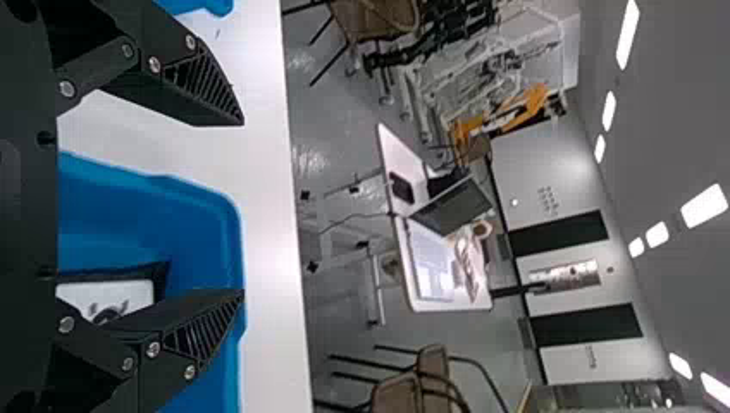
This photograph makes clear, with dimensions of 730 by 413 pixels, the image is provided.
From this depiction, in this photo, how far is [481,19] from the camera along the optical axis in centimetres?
302.2

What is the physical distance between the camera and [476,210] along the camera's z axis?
1.303 meters

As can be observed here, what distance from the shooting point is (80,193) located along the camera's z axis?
0.249m

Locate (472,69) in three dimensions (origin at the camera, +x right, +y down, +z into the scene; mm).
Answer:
(1345, -1781, 4895)

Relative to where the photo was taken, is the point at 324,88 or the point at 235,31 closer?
the point at 235,31

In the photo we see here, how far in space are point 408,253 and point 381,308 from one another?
121.9cm

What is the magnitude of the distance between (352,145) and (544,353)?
626.7 cm

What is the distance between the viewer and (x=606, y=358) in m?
6.476

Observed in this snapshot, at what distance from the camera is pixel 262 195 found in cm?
49.5

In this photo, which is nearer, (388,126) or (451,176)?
(451,176)

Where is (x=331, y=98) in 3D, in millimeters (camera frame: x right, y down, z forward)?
(-273, -750, 2637)

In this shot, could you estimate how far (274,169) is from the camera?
1.747ft

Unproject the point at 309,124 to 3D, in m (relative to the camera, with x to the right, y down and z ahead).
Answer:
(-0.371, -0.488, 2.271)

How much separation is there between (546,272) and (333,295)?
6.219 metres

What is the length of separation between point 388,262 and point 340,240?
1.979ft

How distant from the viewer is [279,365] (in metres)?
0.440

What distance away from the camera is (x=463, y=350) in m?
3.691

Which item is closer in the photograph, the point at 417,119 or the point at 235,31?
the point at 235,31

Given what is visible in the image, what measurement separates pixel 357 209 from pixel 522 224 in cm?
573.7

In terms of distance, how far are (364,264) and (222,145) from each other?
1965 millimetres

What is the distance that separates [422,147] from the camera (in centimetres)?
440.9

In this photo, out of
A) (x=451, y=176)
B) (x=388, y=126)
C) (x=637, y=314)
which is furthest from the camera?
(x=637, y=314)

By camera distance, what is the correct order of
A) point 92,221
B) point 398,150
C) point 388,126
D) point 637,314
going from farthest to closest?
point 637,314 > point 388,126 > point 398,150 > point 92,221
